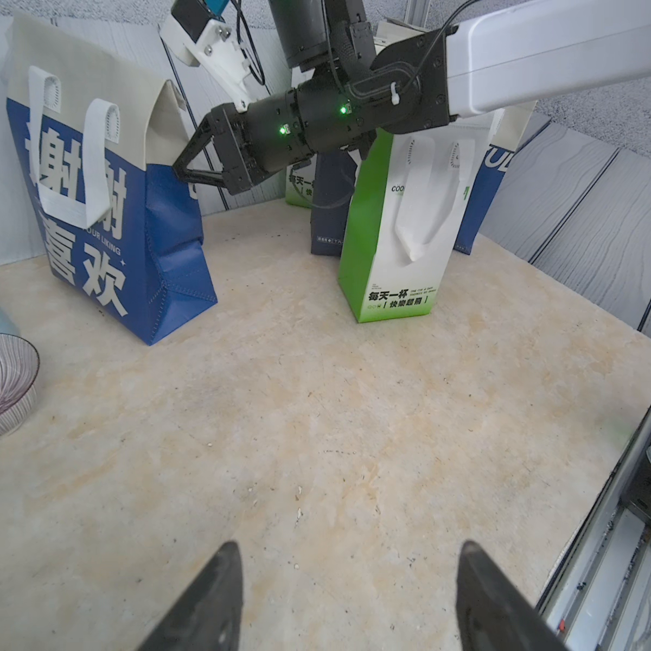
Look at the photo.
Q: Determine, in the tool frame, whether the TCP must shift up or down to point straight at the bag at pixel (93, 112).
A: up
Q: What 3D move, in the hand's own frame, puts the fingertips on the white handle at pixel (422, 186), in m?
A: right: 0.098 m, up: 0.047 m and forward: 0.384 m
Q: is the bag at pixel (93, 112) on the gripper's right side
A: no
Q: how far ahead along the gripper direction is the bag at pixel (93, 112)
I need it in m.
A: 0.328 m
